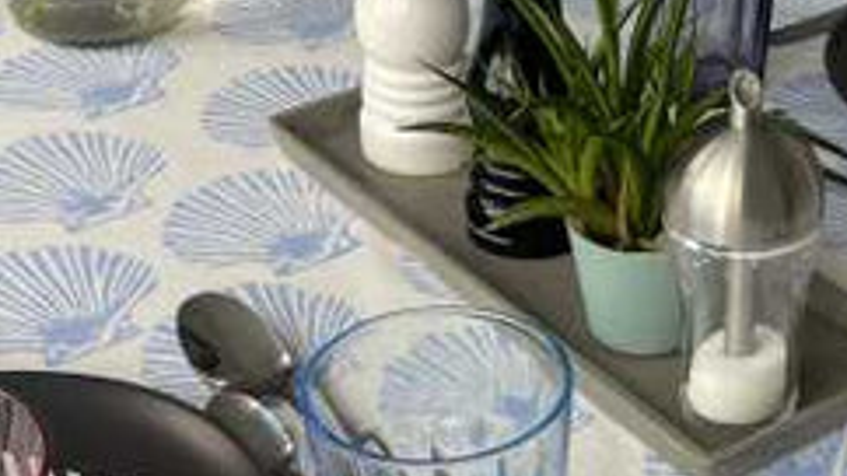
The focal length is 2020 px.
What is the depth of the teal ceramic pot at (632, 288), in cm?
89.7
